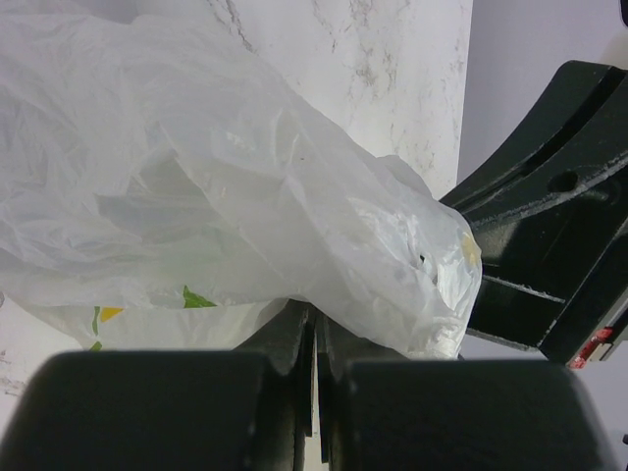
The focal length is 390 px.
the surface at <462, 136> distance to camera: 723 millimetres.
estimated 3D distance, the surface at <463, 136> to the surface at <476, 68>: 120 millimetres.
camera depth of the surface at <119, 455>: 29 millimetres.
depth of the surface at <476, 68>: 664 millimetres.
